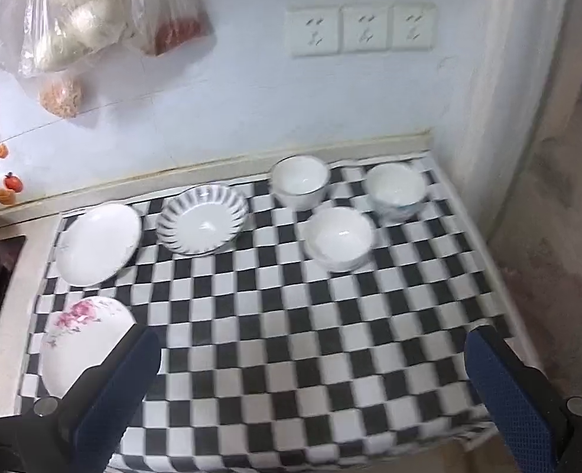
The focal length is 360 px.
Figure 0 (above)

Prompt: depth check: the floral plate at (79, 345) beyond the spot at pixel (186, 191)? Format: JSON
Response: {"value": false}

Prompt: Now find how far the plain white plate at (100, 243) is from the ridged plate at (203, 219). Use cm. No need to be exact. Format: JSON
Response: {"value_cm": 24}

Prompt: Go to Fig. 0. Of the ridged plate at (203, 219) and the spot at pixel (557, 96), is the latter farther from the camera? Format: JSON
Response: {"value": false}

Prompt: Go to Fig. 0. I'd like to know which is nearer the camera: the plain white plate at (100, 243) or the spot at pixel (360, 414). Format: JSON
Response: {"value": "spot at pixel (360, 414)"}

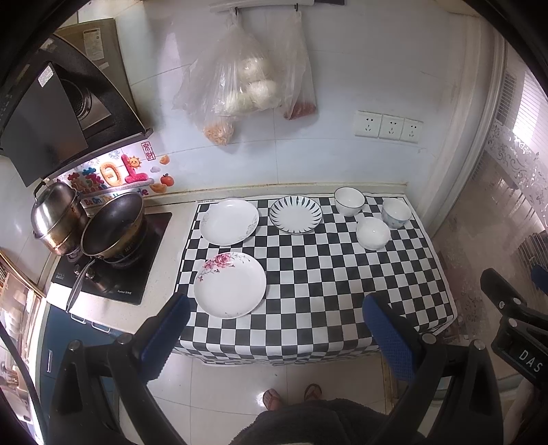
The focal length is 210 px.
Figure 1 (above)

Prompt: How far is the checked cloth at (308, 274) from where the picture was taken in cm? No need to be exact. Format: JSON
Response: {"value_cm": 60}

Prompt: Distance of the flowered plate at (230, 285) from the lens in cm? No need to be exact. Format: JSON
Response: {"value_cm": 59}

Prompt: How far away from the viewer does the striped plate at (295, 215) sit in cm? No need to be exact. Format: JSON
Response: {"value_cm": 75}

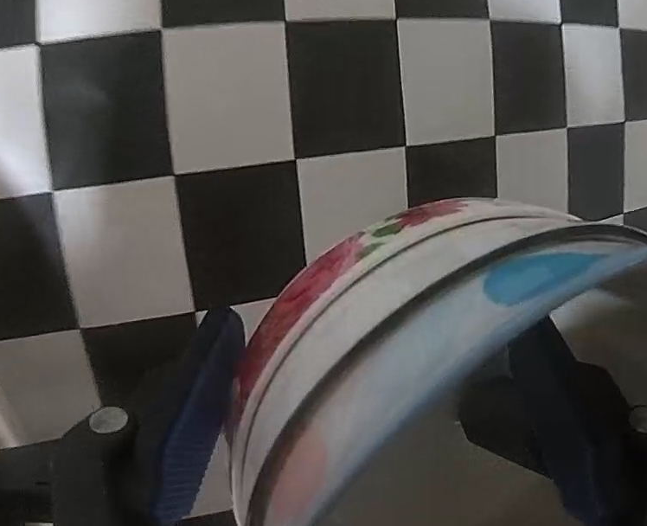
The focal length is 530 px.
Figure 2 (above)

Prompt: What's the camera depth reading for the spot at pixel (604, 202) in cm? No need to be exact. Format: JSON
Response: {"value_cm": 21}

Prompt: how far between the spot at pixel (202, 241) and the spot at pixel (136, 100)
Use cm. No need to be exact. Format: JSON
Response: {"value_cm": 5}

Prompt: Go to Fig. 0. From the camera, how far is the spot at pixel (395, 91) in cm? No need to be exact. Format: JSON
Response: {"value_cm": 65}

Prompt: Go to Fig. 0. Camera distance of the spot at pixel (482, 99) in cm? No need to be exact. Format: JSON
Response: {"value_cm": 57}

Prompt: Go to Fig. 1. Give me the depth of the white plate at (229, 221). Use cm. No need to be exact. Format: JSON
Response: {"value_cm": 75}

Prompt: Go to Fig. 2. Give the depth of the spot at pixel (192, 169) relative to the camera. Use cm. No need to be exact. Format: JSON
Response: {"value_cm": 15}

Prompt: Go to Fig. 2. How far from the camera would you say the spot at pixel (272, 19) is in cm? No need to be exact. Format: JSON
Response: {"value_cm": 15}

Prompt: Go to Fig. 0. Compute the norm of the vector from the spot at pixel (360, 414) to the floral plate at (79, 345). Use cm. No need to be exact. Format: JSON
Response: {"value_cm": 48}

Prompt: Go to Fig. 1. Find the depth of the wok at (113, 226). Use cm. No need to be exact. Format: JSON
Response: {"value_cm": 76}

